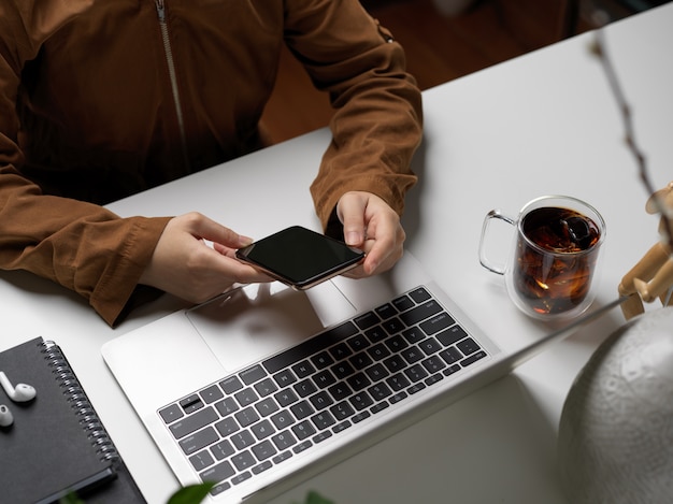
Could you estimate how far the smartphone is from the camera? Report lengths in cm.
111.2 cm
The laptop trackpad length? Report lengths in cm.
13.6 cm
The laptop keyboard — real length? Report lengths in cm.
25.8 cm
depth of the laptop keyboard
Report lengths in cm.
107.4 cm
